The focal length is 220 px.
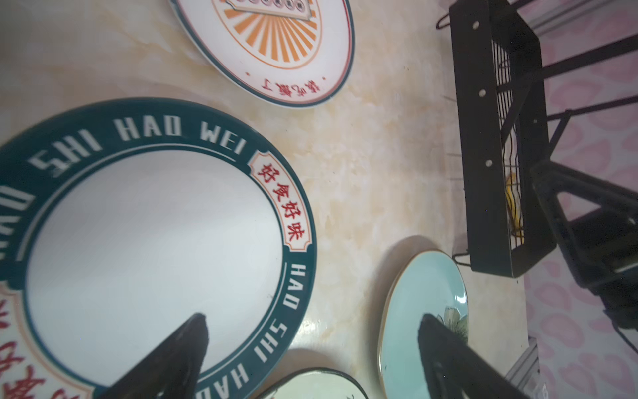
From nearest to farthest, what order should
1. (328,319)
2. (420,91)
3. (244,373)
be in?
(244,373), (328,319), (420,91)

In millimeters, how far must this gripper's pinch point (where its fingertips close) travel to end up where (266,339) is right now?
104

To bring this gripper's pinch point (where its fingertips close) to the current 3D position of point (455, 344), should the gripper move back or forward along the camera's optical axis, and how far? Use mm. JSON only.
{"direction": "back", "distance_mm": 21}

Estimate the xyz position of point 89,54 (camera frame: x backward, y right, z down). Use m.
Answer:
(-0.141, -0.140, -0.086)

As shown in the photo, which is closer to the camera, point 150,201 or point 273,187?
point 150,201

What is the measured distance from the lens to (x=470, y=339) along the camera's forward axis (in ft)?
1.278

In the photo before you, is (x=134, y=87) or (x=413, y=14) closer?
(x=134, y=87)

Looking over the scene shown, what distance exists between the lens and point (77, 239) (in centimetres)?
12.9

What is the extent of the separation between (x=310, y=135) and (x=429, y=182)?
0.712ft

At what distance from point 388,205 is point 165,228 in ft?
0.791

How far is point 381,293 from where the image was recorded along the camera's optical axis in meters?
0.275

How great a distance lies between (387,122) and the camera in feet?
0.969

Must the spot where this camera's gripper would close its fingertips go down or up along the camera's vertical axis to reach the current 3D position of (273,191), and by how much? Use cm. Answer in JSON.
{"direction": "up", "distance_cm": 5.7}

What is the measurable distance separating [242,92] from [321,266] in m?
0.169

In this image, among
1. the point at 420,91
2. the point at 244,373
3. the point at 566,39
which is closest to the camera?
the point at 244,373

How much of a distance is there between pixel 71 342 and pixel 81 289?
26 mm

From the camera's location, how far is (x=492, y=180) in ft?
1.030

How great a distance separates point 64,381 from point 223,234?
4.25 inches

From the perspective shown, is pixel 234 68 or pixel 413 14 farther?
pixel 413 14

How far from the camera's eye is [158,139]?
5.84 inches

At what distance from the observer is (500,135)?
0.306m

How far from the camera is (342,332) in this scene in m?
0.239

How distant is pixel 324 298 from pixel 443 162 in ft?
0.947

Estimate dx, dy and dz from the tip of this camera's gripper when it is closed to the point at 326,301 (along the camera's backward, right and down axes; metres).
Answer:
(-0.136, 0.017, 0.047)

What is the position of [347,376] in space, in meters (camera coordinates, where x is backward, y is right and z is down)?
(-0.213, 0.035, 0.158)

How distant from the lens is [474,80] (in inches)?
12.97

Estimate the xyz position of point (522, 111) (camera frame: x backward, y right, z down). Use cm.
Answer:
(-49.2, 46.8, -18.0)
